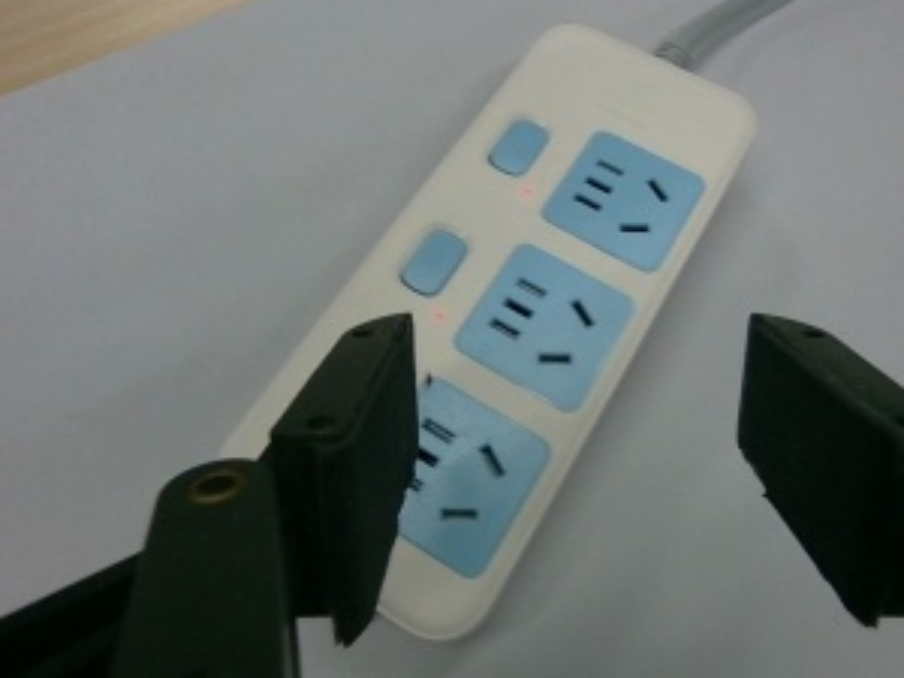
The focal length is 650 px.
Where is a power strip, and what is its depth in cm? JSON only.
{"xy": [528, 257], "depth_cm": 16.7}
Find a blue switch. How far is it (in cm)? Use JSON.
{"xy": [435, 260], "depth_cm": 16.6}
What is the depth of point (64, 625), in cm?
6.3
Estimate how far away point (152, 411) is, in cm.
18.0
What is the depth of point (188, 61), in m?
0.229
